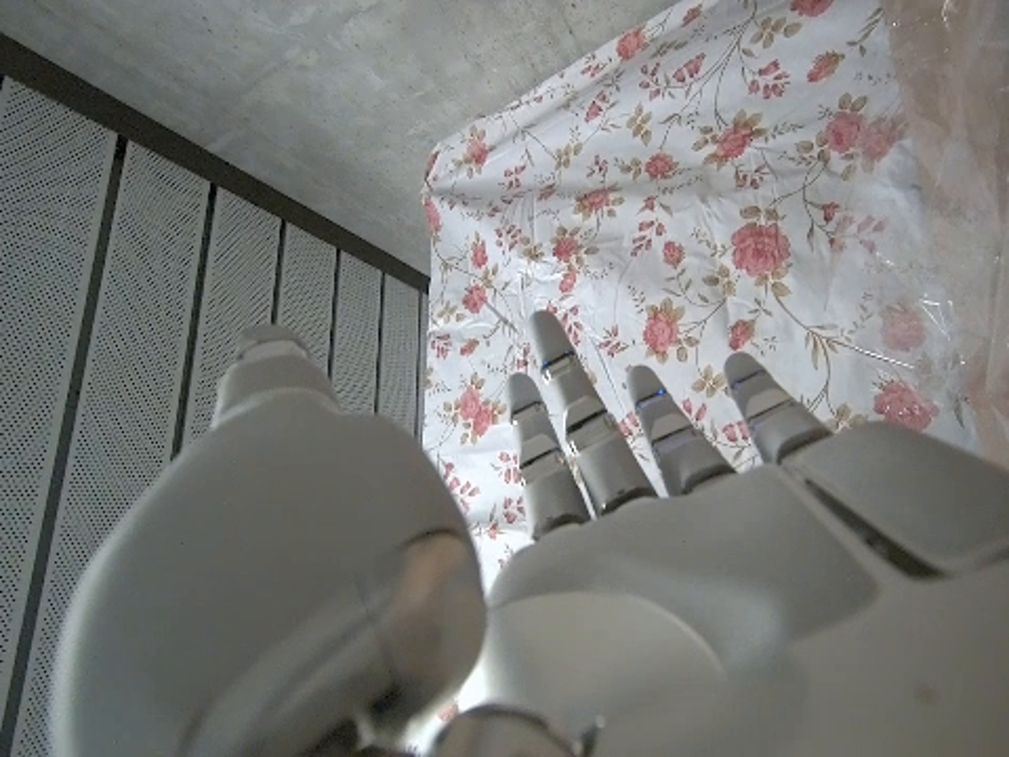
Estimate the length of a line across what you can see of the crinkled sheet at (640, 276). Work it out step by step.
Physical size ≈ 85.2 cm
Edges: (429, 338), (917, 197)
Apparent size = √((917 − 429)² + (338 − 197)²) = 508 px
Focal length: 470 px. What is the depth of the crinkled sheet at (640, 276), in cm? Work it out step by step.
Distance from the camera = focal length × physical size / apparent size = 470 × 85.2 / 508 = 78.8 cm
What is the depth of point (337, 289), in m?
1.621
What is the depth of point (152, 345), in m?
1.135
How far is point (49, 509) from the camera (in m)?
0.948
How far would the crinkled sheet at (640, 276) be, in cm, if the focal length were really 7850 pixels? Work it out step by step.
Distance from the camera = focal length × physical size / apparent size = 7850 × 85.2 / 508 = 1316.6 cm
